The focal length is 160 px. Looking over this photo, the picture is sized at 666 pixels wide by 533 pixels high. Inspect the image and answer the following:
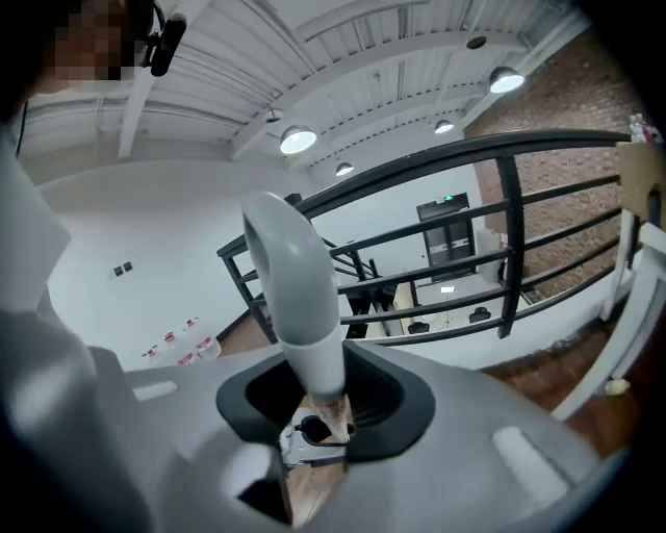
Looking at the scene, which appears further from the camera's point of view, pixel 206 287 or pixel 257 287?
pixel 257 287

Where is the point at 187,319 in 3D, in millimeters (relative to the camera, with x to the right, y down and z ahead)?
(-1709, 679, 1464)

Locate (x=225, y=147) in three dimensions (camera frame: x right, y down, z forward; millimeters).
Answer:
(-1958, -2183, 2246)

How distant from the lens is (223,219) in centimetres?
217.5

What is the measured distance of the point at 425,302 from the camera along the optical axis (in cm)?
490.3

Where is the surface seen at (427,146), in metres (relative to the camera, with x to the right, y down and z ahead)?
(3.204, -3.823, 3.956)

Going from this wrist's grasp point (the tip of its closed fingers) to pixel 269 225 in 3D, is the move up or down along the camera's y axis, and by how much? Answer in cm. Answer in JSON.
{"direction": "up", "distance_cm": 6.8}

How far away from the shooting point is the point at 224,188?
2.233 m

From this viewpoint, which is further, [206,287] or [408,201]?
[408,201]

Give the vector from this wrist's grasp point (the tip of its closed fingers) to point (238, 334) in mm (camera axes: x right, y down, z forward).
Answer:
(-1170, 882, 1678)

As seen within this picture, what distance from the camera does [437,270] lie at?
1.724 feet

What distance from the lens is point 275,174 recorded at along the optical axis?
3.555 meters

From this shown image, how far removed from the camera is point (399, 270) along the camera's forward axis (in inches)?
217.78

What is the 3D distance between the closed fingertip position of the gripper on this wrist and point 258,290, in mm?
2759

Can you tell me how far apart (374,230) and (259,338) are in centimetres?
503.7

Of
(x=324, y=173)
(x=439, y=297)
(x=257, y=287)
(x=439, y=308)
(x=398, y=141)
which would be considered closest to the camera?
(x=439, y=308)

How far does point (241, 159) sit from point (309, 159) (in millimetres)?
2793

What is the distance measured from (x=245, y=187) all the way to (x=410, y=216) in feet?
16.545

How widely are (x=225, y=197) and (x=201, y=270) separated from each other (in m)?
1.292

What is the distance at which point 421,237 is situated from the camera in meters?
5.001

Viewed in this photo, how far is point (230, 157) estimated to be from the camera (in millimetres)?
2355

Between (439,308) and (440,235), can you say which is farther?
(440,235)

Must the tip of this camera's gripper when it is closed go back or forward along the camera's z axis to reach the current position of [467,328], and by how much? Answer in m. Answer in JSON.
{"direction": "forward", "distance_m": 0.462}

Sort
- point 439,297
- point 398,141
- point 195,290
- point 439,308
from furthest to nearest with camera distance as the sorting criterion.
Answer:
point 439,297
point 398,141
point 195,290
point 439,308

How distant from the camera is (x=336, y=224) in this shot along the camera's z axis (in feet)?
19.292

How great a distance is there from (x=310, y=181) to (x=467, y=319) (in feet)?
21.164

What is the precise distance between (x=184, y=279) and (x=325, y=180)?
5.388 meters
